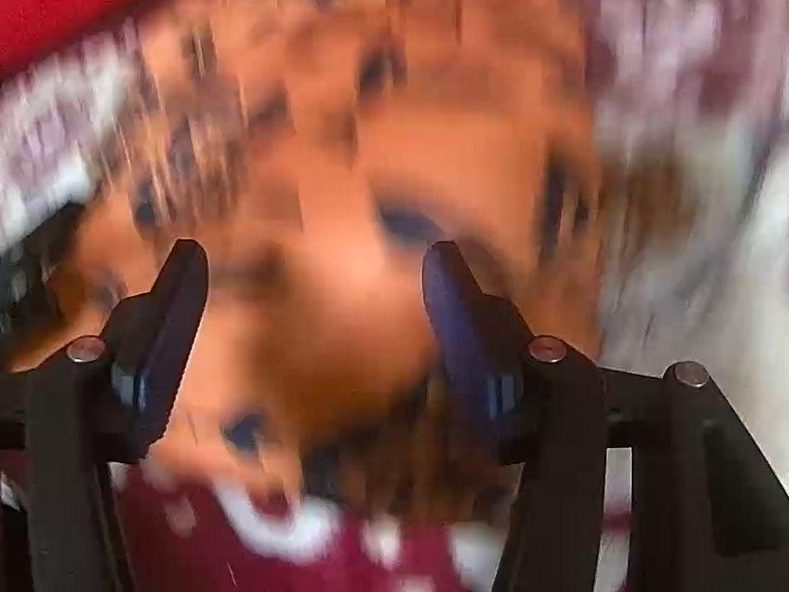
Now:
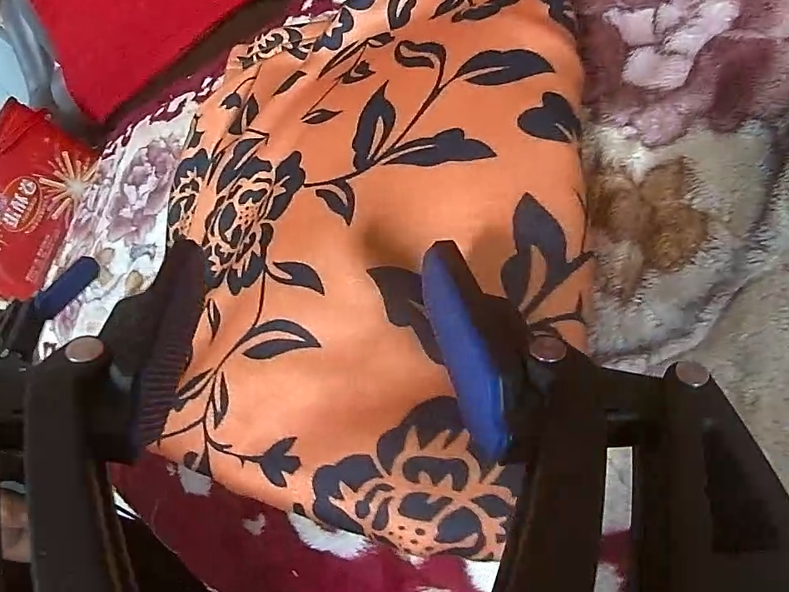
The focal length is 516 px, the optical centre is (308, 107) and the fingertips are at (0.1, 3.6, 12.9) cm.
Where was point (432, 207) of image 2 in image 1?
[425, 191]
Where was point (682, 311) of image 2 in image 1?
[675, 294]
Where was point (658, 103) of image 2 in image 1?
[647, 103]
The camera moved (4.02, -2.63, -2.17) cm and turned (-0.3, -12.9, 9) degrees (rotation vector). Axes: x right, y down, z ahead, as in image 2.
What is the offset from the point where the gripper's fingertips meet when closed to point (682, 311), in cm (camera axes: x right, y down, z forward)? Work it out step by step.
Match in image 1: (675, 294)
Lens distortion: too large to triangulate
Depth by eye ≈ 12.3 cm
Right of the camera ≈ 12.0 cm
Down from the camera ≈ 6.5 cm
Offset = (right, down, depth) - fingertips = (12.0, 6.5, 12.3) - (0.1, 3.6, 12.9) = (11.9, 2.9, -0.6) cm
If I closed now, would that point be between the fingertips? no
